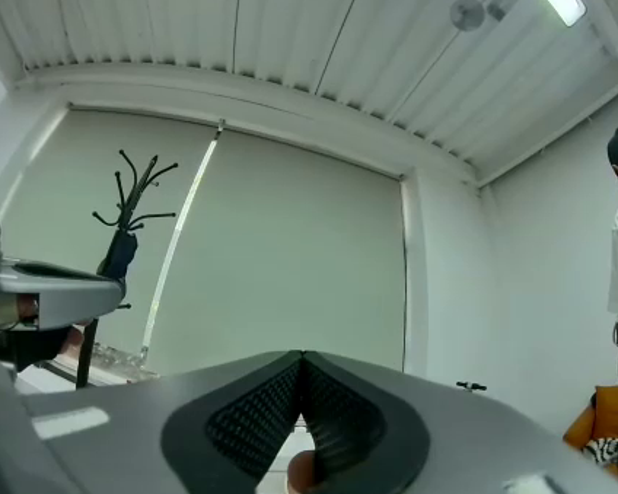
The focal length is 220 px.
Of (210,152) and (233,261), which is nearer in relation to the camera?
(233,261)

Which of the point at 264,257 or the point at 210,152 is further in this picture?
the point at 210,152

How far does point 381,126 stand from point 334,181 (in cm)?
66.4

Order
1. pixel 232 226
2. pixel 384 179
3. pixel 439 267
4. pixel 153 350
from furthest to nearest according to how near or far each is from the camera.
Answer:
pixel 384 179
pixel 439 267
pixel 232 226
pixel 153 350

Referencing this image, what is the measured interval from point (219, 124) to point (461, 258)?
2.298 m

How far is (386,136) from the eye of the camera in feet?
5.590

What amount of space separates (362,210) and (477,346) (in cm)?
144.0

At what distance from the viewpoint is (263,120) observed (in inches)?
63.96

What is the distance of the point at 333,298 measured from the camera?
4.672ft

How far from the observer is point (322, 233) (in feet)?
5.111

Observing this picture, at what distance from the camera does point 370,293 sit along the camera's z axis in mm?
1509

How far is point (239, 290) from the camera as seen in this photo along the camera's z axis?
1.283m

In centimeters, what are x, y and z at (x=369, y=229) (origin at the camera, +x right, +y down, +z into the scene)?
(47.0, -13.6, 168.3)

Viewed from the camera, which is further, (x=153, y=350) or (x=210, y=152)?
(x=210, y=152)

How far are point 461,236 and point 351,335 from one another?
130.3 cm

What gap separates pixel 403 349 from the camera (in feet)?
4.725

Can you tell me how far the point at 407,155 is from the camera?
1793 millimetres

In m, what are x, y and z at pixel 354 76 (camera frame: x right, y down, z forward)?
(0.356, -1.306, 1.429)

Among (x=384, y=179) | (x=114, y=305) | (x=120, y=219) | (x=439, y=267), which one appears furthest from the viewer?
(x=384, y=179)

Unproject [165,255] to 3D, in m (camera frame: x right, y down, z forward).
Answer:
(-0.886, 0.055, 1.221)

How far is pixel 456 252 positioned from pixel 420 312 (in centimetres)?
63.8

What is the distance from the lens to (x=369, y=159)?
1857 millimetres

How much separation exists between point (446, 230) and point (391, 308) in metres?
0.827
